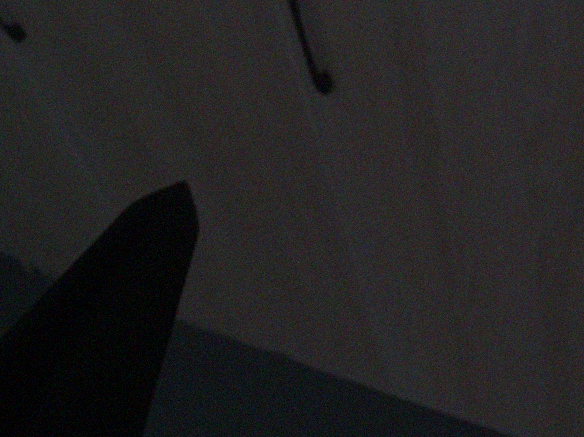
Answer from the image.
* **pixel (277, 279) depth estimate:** 975 millimeters
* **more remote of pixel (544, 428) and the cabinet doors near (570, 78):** Pixel (544, 428)
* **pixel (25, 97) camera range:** 997 millimeters
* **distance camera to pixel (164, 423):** 1152 millimeters
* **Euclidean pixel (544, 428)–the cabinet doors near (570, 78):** 490 millimeters
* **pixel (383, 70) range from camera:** 653 millimeters
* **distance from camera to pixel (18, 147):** 1098 millimeters
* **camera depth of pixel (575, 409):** 831 millimeters
